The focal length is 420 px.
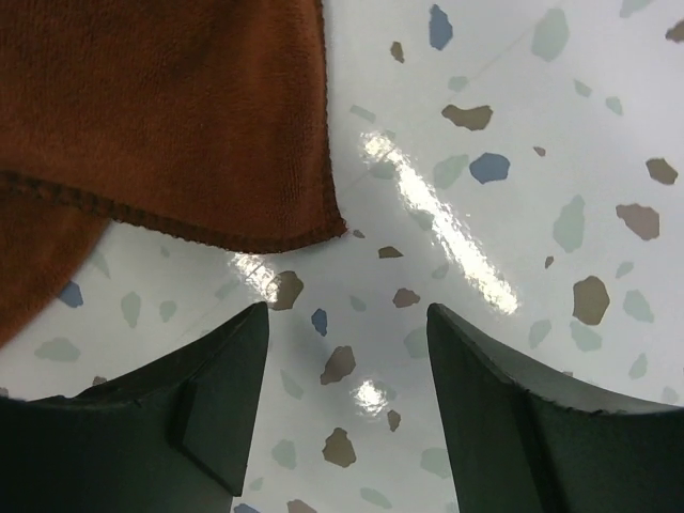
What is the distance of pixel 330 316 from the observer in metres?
0.181

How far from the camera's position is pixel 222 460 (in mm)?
97

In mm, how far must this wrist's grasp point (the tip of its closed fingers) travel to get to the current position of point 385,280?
34

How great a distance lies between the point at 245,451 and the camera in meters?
0.118

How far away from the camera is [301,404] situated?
0.617ft

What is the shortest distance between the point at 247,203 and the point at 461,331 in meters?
0.100

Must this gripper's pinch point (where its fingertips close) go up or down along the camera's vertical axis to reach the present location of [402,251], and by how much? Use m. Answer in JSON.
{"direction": "up", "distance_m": 0.023}

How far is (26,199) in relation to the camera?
17.0cm

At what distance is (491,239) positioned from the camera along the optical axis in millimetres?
173

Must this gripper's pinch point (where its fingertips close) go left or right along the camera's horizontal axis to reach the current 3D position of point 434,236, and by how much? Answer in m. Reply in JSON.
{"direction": "right", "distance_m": 0.036}

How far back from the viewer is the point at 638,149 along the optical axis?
16.5cm

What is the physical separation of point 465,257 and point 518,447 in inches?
4.44

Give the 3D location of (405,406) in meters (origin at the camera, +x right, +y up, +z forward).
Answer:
(0.025, -0.064, 0.187)

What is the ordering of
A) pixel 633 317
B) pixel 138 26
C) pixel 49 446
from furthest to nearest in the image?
1. pixel 633 317
2. pixel 138 26
3. pixel 49 446

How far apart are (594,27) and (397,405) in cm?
17.2

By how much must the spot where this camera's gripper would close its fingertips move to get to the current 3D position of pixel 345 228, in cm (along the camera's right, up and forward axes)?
(-0.1, 3.2, 2.3)

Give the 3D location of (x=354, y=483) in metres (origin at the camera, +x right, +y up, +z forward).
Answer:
(0.002, -0.103, 0.194)

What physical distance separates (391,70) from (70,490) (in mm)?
160

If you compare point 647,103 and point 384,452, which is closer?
point 647,103

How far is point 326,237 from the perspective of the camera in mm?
171

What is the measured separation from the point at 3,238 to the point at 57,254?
2.3cm

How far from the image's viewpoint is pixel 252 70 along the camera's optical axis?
16.0cm

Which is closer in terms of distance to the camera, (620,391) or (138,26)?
(138,26)

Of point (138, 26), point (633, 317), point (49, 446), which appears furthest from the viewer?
point (633, 317)

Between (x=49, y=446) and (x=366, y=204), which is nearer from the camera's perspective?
(x=49, y=446)

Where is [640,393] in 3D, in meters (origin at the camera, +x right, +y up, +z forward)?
(0.128, -0.058, 0.183)
